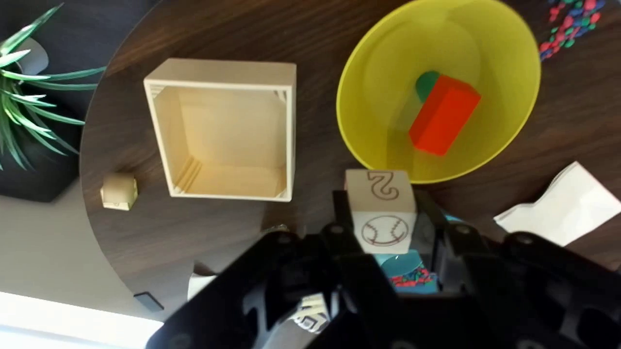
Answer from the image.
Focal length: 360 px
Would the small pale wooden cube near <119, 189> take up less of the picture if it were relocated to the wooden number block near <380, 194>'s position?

No.

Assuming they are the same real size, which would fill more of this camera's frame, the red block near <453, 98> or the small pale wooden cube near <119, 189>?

The red block.

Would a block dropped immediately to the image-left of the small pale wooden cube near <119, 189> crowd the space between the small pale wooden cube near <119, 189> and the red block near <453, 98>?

No.

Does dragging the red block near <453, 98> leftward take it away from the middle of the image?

No.

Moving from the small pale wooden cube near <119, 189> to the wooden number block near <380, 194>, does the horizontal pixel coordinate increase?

Yes.

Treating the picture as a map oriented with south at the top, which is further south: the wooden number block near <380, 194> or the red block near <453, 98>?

The red block.

